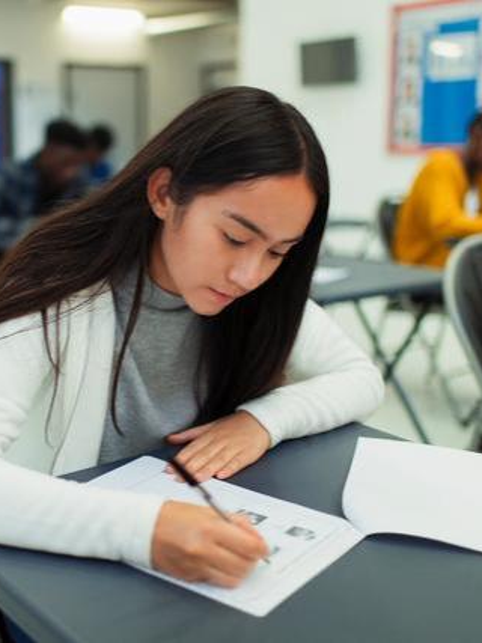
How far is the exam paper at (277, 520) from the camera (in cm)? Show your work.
Endpoints: (85, 485), (331, 564)
Physical size: about 25.9 cm
Size in pixels = sqrt((331 - 85)^2 + (564 - 485)^2) = 258 px
Focal length: about 810 px
Distance = focal length * physical size / size in pixels = 810 * 25.9 / 258 = 81.3 cm
